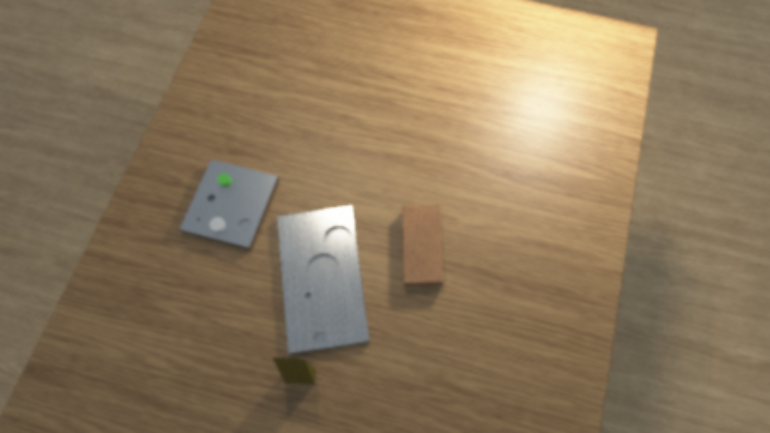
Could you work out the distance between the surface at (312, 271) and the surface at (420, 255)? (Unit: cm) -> 16.5
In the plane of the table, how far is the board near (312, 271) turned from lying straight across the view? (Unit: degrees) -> 82
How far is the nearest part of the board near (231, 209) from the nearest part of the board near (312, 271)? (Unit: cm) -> 2.2
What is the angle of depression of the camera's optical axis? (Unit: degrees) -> 66
